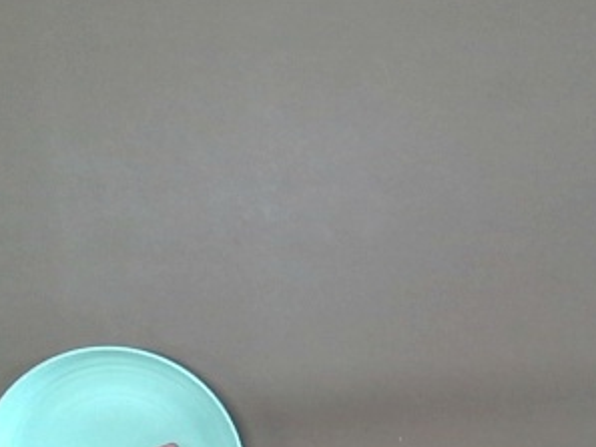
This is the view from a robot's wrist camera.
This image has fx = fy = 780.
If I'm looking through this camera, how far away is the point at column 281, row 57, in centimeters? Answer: 59.3
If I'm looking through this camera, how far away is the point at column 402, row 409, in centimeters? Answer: 57.5
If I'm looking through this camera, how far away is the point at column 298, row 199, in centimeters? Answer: 58.6
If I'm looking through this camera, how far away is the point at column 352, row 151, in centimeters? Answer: 58.8
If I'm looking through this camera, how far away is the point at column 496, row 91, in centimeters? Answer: 59.0
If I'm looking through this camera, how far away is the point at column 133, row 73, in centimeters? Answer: 59.3
